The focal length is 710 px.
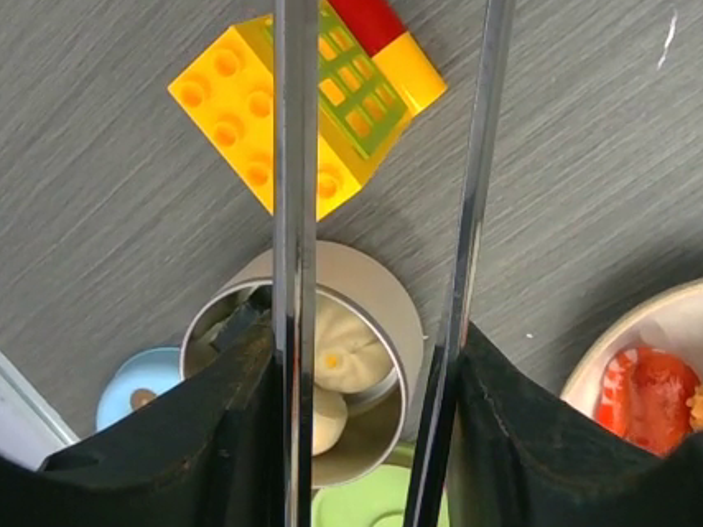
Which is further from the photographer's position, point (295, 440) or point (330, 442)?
point (330, 442)

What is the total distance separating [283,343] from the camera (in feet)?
0.404

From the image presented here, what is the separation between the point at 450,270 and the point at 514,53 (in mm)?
115

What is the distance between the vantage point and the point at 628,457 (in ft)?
0.235

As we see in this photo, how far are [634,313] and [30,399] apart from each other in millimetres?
406

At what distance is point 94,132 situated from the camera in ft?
1.296

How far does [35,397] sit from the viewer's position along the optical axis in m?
0.479

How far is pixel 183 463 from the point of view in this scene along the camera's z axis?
0.071 meters

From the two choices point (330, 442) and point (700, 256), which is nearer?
point (700, 256)

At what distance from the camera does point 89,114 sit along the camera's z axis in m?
0.391

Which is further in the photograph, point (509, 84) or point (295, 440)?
point (509, 84)

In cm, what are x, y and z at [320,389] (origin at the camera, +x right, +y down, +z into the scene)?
(-1.6, 6.5, 37.2)

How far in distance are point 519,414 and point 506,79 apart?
27.4 cm

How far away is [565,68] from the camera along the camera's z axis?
1.058 ft

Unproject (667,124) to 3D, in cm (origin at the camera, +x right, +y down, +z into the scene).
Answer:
(14.6, -6.4, 32.0)

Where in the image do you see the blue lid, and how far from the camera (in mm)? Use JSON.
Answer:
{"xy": [139, 381], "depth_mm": 422}

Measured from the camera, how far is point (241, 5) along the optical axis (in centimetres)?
34.9

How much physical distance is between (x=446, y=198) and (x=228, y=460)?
0.295m
